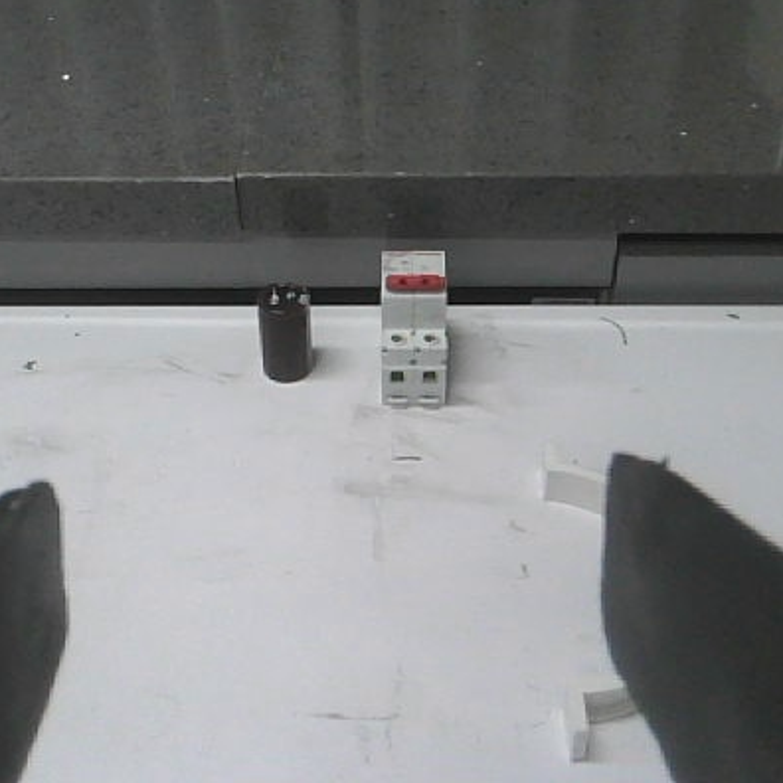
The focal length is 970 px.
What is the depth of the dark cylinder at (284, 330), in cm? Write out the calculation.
Actual size ≈ 5.8 cm
Edges: (283, 285), (286, 382)
Size in the image = sqrt((286 - 283)^2 + (382 - 285)^2) = 97 px
Distance = focal length * actual size / size in the image = 970 * 5.8 / 97 = 58.0 cm
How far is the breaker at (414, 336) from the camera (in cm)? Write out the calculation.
Actual size ≈ 8.4 cm
Edges: (413, 251), (415, 403)
Size in the image = sqrt((415 - 413)^2 + (403 - 251)^2) = 152 px
Distance = focal length * actual size / size in the image = 970 * 8.4 / 152 = 53.6 cm
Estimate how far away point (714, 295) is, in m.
0.60
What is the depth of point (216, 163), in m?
0.58
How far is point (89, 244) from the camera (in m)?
0.61
